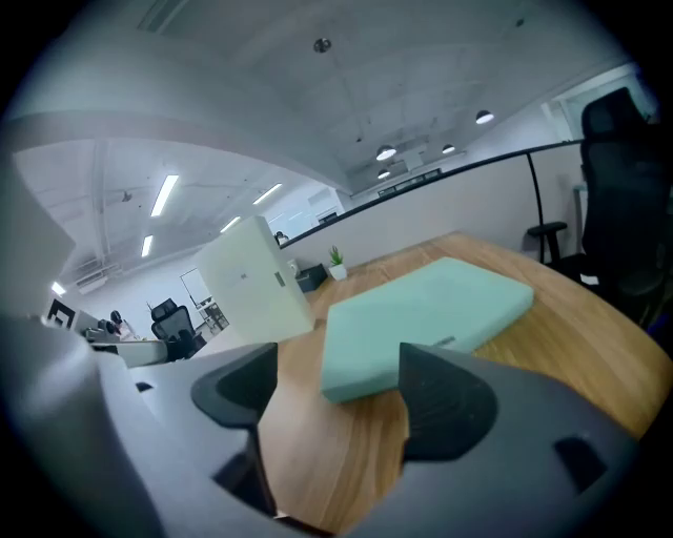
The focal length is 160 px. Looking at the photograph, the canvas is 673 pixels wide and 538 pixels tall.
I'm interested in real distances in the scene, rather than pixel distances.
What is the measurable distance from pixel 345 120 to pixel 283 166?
2198 millimetres

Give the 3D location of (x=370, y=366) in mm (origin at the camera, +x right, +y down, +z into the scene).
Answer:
(43, 126, 179)

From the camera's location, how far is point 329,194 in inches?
193.33

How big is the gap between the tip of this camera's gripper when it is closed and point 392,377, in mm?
123

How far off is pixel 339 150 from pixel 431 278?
4.90m

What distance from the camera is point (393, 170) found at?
522.5 centimetres

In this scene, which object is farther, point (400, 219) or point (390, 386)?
point (400, 219)

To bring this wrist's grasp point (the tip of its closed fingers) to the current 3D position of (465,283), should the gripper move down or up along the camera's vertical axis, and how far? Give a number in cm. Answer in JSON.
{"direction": "up", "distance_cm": 2.4}

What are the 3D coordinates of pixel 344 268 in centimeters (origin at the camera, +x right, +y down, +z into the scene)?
(3.3, 0.8, 65.8)

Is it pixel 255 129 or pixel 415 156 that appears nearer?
pixel 255 129

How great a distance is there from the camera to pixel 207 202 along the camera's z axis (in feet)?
11.92

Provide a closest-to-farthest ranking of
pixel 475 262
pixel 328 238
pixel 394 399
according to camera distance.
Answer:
pixel 394 399 < pixel 475 262 < pixel 328 238

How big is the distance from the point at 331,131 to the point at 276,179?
7.532 ft

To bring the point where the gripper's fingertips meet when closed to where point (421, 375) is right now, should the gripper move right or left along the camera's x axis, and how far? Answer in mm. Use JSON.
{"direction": "right", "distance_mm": 48}

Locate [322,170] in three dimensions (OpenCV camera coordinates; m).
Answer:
(-0.308, -2.094, 3.145)

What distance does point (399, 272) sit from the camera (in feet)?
1.62

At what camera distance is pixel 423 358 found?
0.210 feet

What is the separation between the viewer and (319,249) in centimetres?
79.3

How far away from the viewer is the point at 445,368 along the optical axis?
1.93 inches

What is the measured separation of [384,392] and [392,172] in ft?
21.66

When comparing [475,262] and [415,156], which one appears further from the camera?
[415,156]

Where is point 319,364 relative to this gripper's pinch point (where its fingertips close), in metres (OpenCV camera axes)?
(-0.026, 0.131, 0.164)

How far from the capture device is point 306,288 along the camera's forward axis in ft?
2.33

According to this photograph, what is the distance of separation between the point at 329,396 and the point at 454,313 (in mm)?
204

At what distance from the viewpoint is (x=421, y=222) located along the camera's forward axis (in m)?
0.64

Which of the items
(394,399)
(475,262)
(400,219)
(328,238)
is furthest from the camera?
(328,238)

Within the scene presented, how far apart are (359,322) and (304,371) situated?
14.0cm
